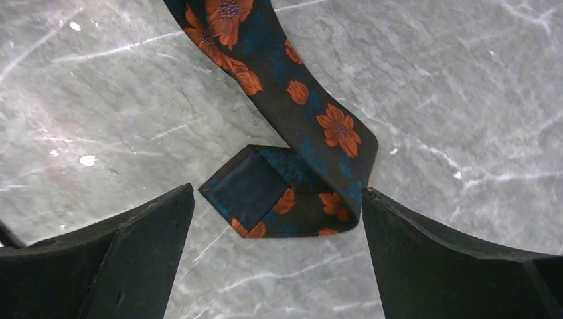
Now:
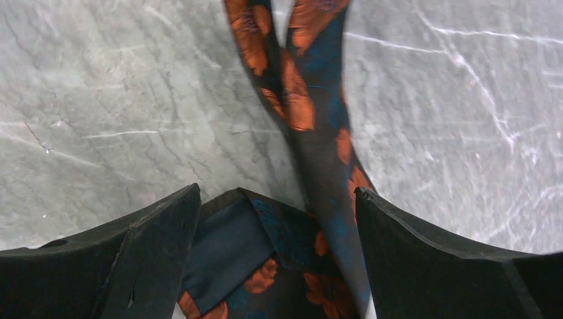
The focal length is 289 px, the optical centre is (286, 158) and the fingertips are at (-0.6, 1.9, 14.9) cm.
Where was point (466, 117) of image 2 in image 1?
[461, 21]
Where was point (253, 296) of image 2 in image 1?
[281, 215]
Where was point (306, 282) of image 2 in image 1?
[321, 200]
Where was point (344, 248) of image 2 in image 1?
[318, 162]
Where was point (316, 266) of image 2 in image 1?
[321, 184]
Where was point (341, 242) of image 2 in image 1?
[314, 158]
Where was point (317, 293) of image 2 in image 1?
[332, 206]
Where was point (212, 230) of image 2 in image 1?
[239, 176]
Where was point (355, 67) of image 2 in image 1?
[317, 27]
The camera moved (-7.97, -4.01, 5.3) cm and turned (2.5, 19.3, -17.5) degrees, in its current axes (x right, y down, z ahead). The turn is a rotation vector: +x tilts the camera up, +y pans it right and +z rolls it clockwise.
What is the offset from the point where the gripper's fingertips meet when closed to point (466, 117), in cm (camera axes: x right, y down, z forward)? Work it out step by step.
Match in image 1: (461, 21)
Lens distortion: small
Without the rotation = (461, 21) rotated by (-2.5, -19.3, 17.5) degrees = (371, 90)
Parallax in x = 371 - 466 = -95 px
Pixels from centre = 371 - 286 = 85 px
Depth = (focal length · move right - pixels from centre · move ahead) / parallax = (289 · (-7.97) - 85 · 5.3) / (-95) = (-2303.33 - 450.5) / (-95) = -2753.83 / (-95) = 29.0 cm
Right of the camera ≈ 18.3 cm
Down from the camera ≈ -4.1 cm
From the fingertips = (right, down, depth) - fingertips = (18.3, -4.1, 29.0) - (-0.6, 1.9, 14.9) = (18.9, -6.0, 14.1) cm
Would the fingertips close on that exact spot? no
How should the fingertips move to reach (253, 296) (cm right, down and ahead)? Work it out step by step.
Match in image 1: (281, 215)
Lens distortion: small
Without the rotation = (281, 215) rotated by (-2.5, -19.3, 17.5) degrees = (159, 213)
Parallax in x = 159 - 253 = -94 px
Pixels from centre = 159 - 286 = -127 px
Depth = (focal length · move right - pixels from centre · move ahead) / parallax = (289 · (-7.97) - (-127) · 5.3) / (-94) = (-2303.33 - (-673.1)) / (-94) = -1630.23 / (-94) = 17.3 cm
Right of the camera = (x - centre x) · depth / focal length = (253 - 286) · 17.3 / 289 = -2.0 cm
Down from the camera = (y - centre y) · depth / focal length = (296 - 158) · 17.3 / 289 = 8.3 cm
From the fingertips = (right, down, depth) - fingertips = (-2.0, 8.3, 17.3) - (-0.6, 1.9, 14.9) = (-1.4, 6.4, 2.4) cm
Would the fingertips close on that exact spot? no
